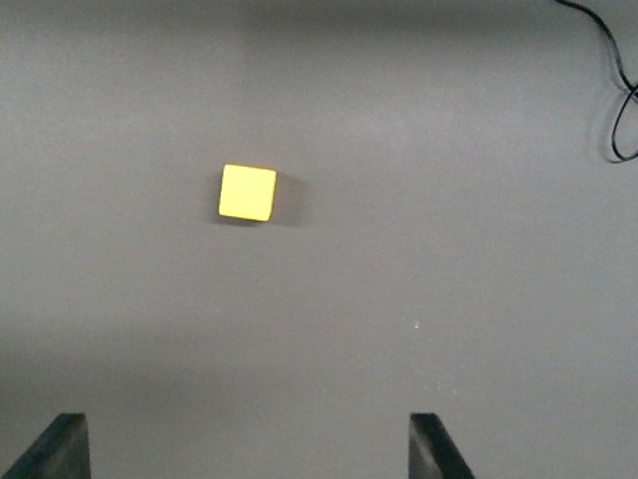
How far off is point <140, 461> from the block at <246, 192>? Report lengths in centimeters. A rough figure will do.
34
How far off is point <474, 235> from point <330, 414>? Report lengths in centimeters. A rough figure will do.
25
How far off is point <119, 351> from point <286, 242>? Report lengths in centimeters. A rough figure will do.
22
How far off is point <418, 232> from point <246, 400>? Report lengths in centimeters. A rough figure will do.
27
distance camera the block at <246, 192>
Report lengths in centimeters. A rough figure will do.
54
